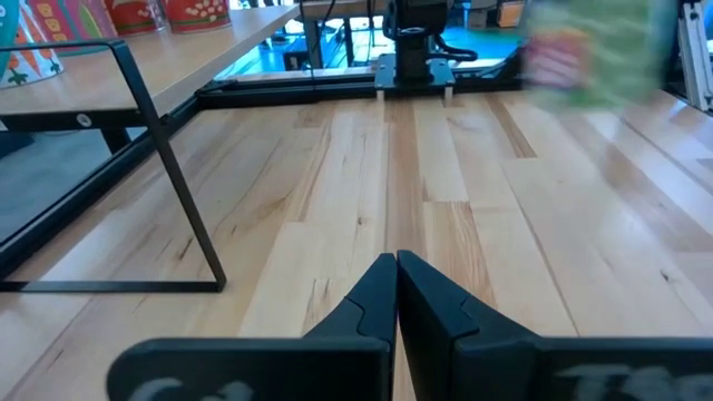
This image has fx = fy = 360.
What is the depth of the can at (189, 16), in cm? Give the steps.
True size ≈ 6.3 cm
Endpoints: (167, 16), (228, 16)
Size in the image = 228 − 167 = 61 px
Distance from the camera = focal length × true size ÷ size in the image = 360 × 6.3 ÷ 61 = 37.2 cm
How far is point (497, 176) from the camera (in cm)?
38.4
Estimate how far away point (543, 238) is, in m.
0.304
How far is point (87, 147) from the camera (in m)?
2.578
